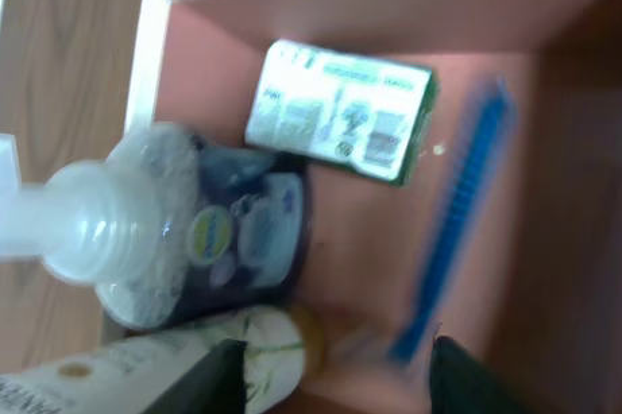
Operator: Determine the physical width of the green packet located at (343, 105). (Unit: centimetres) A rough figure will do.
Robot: 5 cm
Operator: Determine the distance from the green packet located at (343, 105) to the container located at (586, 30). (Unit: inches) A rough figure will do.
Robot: 4 in
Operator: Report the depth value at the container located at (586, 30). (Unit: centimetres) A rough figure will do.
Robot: 17 cm
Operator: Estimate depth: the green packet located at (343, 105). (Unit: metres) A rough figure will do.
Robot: 0.21 m
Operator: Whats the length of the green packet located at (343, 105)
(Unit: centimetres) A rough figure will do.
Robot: 9 cm
